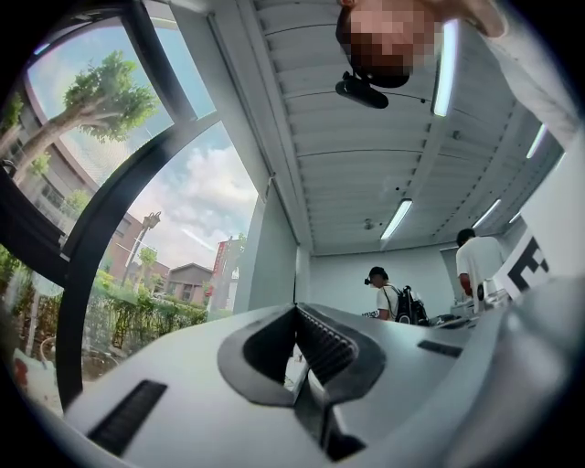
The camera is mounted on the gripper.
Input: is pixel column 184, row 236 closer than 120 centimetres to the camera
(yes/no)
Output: Yes
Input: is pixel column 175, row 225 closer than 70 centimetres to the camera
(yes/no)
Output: Yes
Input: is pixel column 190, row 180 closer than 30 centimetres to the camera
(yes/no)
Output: No
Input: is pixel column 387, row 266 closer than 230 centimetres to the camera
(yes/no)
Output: No
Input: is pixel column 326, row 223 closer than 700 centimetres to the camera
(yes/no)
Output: Yes
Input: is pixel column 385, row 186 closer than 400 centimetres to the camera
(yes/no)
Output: Yes
